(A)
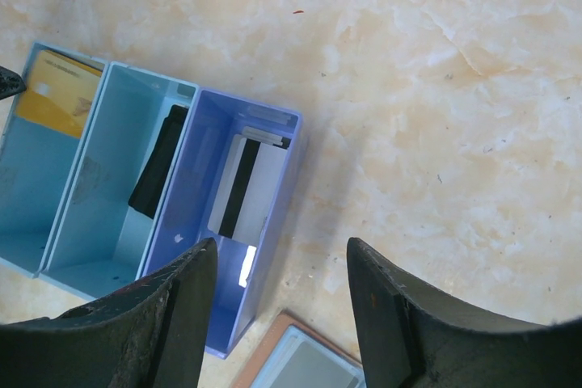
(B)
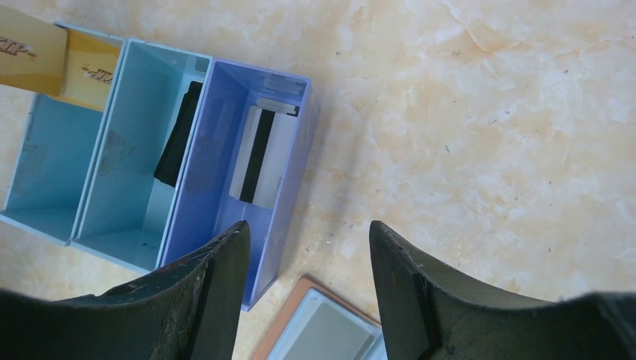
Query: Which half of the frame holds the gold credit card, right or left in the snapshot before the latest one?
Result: left
